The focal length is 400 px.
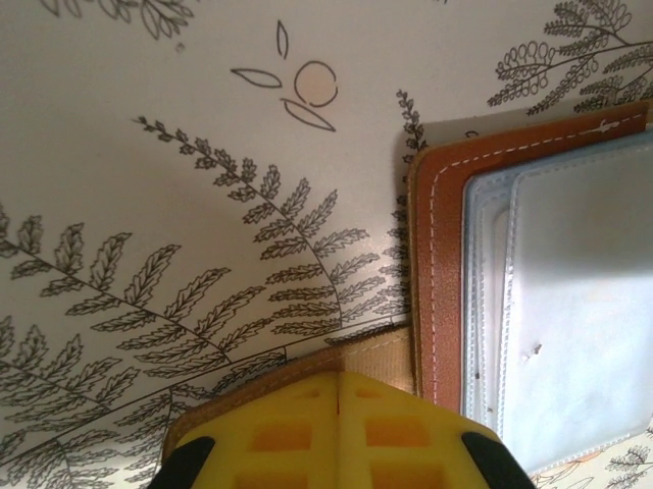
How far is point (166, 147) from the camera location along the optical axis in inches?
2.46

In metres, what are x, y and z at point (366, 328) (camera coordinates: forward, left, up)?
(0.091, -0.008, -0.019)

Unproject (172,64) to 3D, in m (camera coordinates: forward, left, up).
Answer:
(0.058, 0.023, 0.027)

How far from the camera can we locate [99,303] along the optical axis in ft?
0.227

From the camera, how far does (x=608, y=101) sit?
0.086 meters

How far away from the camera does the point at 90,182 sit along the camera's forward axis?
61 millimetres

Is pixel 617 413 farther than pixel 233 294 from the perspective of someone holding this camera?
Yes

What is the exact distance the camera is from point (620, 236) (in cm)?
9.2

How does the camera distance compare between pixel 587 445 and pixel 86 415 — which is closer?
pixel 86 415

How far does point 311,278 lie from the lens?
0.081 metres

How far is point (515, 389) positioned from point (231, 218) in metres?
0.084

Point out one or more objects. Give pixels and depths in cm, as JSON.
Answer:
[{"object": "small orange flower", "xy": [315, 84], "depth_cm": 6.6}, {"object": "table", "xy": [122, 154], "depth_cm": 6.1}, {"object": "card holder", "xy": [441, 255], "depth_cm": 8.2}, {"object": "tan strip", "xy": [374, 358], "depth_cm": 9.4}]

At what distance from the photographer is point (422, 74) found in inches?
2.79

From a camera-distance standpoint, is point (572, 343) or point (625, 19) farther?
point (572, 343)

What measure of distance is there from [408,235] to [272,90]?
0.040 m

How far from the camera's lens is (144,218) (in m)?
0.066

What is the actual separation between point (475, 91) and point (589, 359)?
0.258 feet

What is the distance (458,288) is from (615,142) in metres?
0.046
